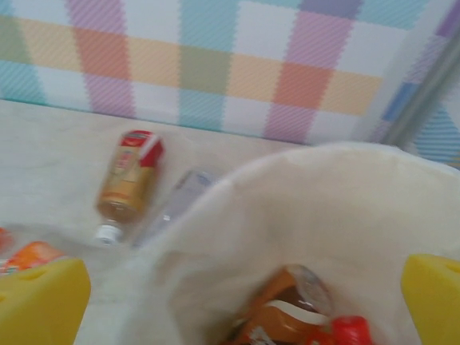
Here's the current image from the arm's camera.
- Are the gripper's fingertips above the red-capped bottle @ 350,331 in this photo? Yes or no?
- yes
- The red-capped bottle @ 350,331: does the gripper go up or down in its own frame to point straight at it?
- down
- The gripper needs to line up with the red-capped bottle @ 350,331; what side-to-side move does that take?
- right 0.088m
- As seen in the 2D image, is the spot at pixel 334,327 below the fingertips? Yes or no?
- yes
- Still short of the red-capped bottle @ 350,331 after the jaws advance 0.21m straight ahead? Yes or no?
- no
